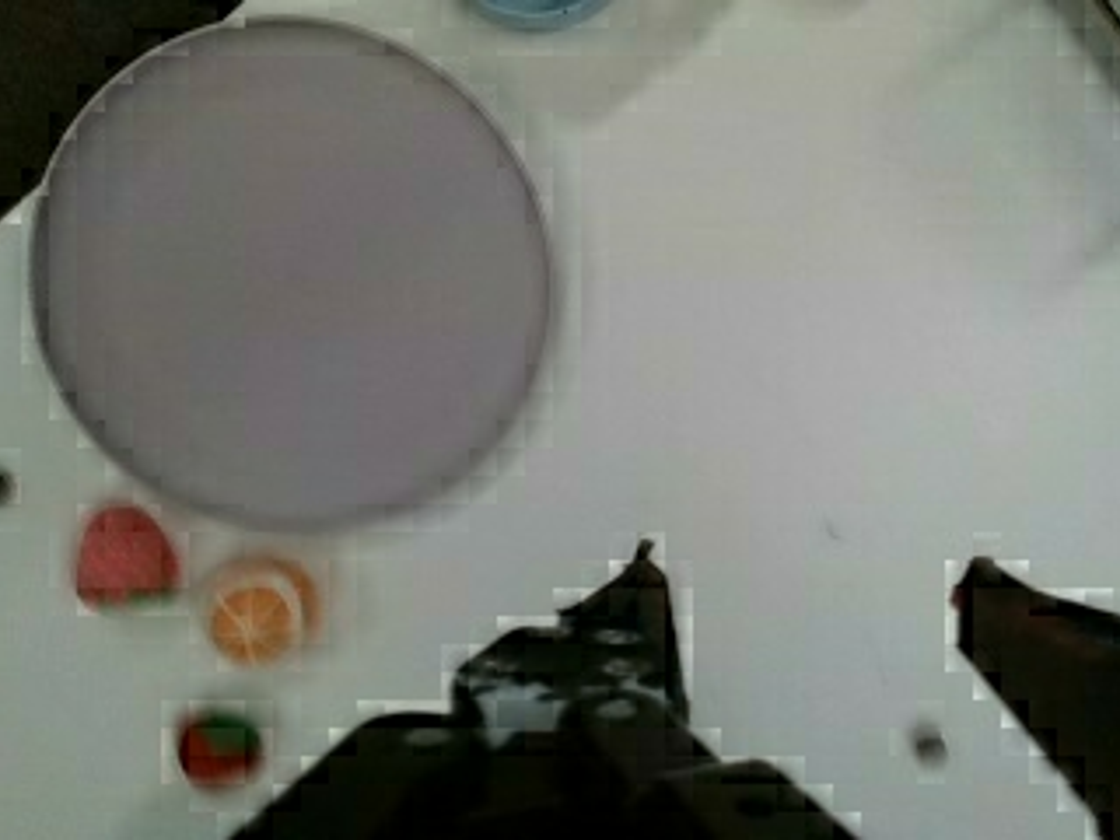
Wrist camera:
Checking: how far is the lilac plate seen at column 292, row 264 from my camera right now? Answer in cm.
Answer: 50.2 centimetres
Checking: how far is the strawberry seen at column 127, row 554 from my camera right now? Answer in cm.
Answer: 53.0 centimetres
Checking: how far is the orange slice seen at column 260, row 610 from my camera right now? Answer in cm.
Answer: 52.0 centimetres
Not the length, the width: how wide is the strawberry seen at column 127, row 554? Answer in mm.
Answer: 46 millimetres
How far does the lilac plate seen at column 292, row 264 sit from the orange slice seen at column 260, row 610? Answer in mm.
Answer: 166 millimetres
